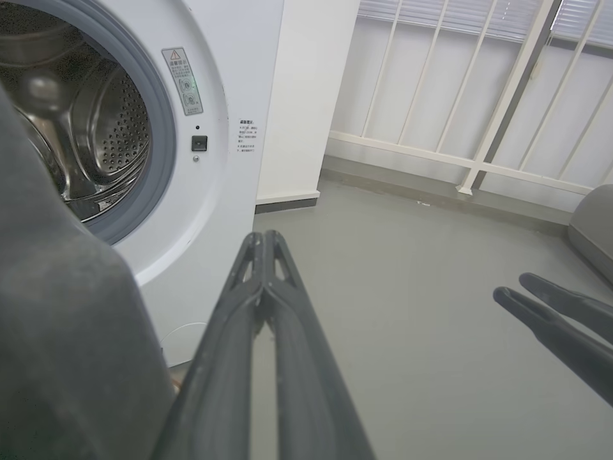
<question>What is the depth value of point (498, 86) in metres? Number only.</question>
<answer>1.47</answer>
<question>How far into the scene is point (569, 130), counting from the camera in metres? Number only.</question>
<answer>1.47</answer>
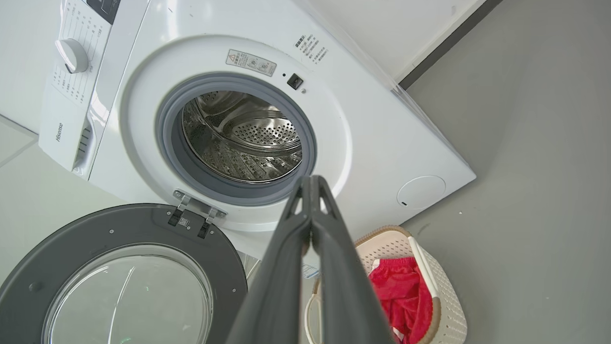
<question>What is the depth value of point (297, 120) in metres? Number only.</question>
<answer>0.48</answer>
<question>How far into the scene is point (61, 76), counting from the camera in metres? Number only.</question>
<answer>0.43</answer>
